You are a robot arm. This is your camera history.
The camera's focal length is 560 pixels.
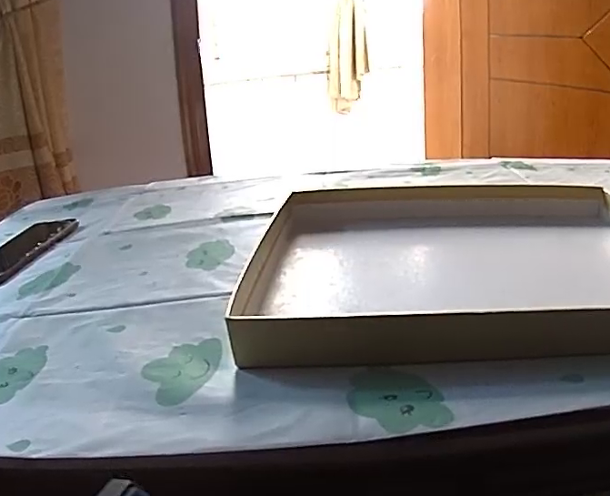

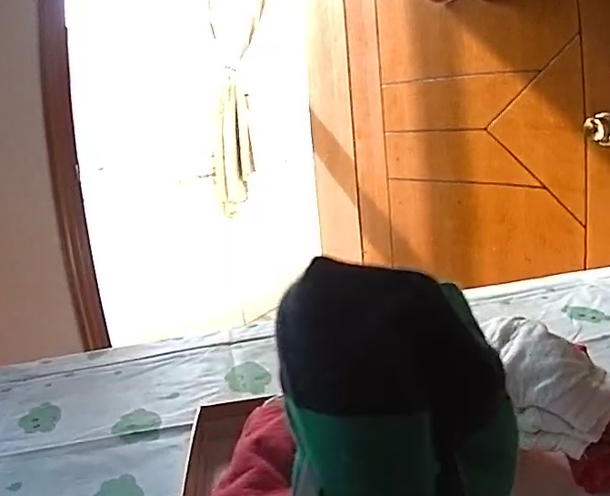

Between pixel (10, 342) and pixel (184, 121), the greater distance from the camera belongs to pixel (184, 121).
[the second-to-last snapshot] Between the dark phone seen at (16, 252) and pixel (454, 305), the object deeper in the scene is the dark phone seen at (16, 252).
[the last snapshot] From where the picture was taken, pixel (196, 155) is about 287.2 centimeters away.
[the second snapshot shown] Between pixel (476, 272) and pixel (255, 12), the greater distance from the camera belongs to pixel (255, 12).
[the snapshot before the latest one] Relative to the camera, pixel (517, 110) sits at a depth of 118.0 centimeters.
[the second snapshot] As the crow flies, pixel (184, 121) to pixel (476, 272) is 200.6 centimeters.
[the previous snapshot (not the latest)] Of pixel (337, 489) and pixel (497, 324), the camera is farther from pixel (497, 324).
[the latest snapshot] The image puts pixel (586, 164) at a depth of 98.0 centimeters.
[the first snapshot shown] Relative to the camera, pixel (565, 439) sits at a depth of 21.1 centimeters.
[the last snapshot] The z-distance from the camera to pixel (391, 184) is 140.6 centimeters.
